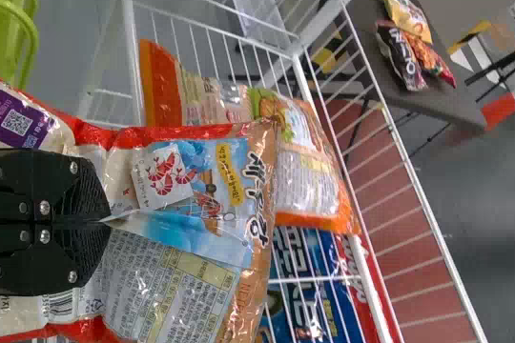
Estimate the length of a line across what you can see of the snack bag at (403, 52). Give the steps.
True span ~ 8.0 cm
Endpoints: (389, 61), (411, 48)
Span in the image = sqrt((411 - 389)**2 + (61 - 48)**2) = 26 px
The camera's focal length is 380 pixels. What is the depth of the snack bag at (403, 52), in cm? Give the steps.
Depth = focal length * true span / span in the image = 380 * 8.0 / 26 = 116.9 cm
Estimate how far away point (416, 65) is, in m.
1.19
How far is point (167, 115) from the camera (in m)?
0.31
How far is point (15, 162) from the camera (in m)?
0.12
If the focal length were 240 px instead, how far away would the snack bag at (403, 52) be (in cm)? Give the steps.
Depth = focal length * true span / span in the image = 240 * 8.0 / 26 = 73.8 cm
